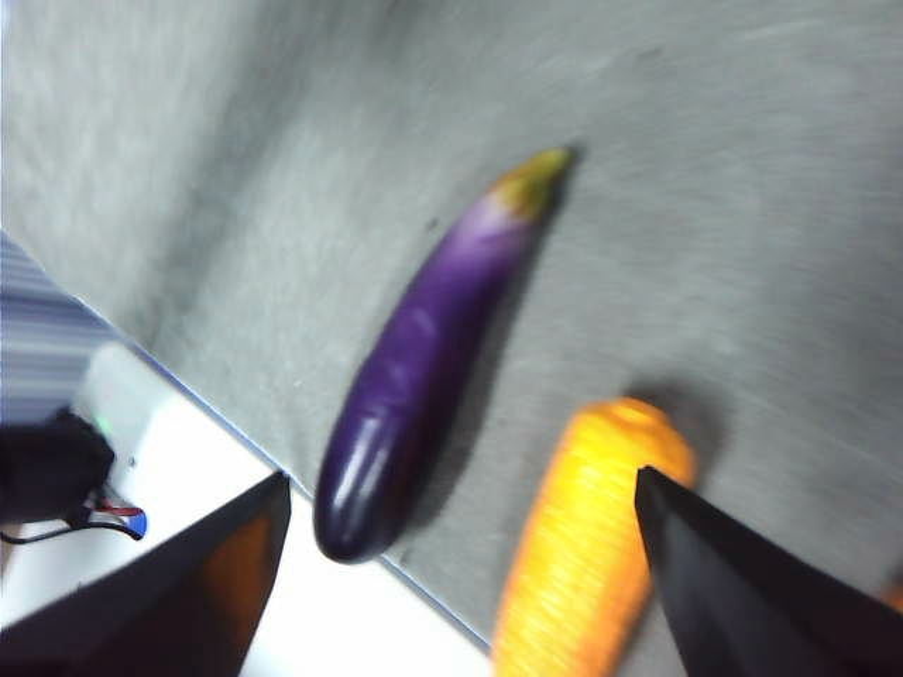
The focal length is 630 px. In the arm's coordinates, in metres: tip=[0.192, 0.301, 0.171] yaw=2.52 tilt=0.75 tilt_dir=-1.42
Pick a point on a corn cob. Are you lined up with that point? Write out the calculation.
Corn cob: pixel (586, 543)
Spot straight below the gripper: (667, 460)
Gap right in the image ≈ -0.017 m
Gap up in the image ≈ -0.027 m
Image right, in the arm's axes = (cos(yaw), sin(yaw)) = (cos(2.52), sin(2.52)) = (-0.813, 0.582)
Image up, in the arm's axes = (-sin(yaw), cos(yaw)) = (-0.582, -0.813)
Move = gap right · image right + gap up · image up = -0.017 · (-0.813, 0.582) + (-0.027) · (-0.582, -0.813) = (0.030, 0.012) m
Target = tip + move = (0.192, 0.301) + (0.030, 0.012) = (0.222, 0.313) m
Distance to move = √(0.030² + 0.012²) = 0.032 m
Lined up (within 0.02 m)? 0.032 ≥ 0.02, so no
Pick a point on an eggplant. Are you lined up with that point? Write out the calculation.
Eggplant: pixel (425, 360)
Spot straight below the gripper: (667, 460)
Gap right in the image ≈ -0.084 m
Gap up in the image ≈ 0.038 m
Image right, in the arm's axes = (cos(yaw), sin(yaw)) = (cos(2.52), sin(2.52)) = (-0.813, 0.582)
Image up, in the arm's axes = (-sin(yaw), cos(yaw)) = (-0.582, -0.813)
Move = gap right · image right + gap up · image up = -0.084 · (-0.813, 0.582) + 0.038 · (-0.582, -0.813) = (0.046, -0.080) m
Target = tip + move = (0.192, 0.301) + (0.046, -0.080) = (0.238, 0.221) m
Distance to move = √(0.046² + (-0.080)²) = 0.092 m
Lined up (within 0.02 m)? 0.092 ≥ 0.02, so no
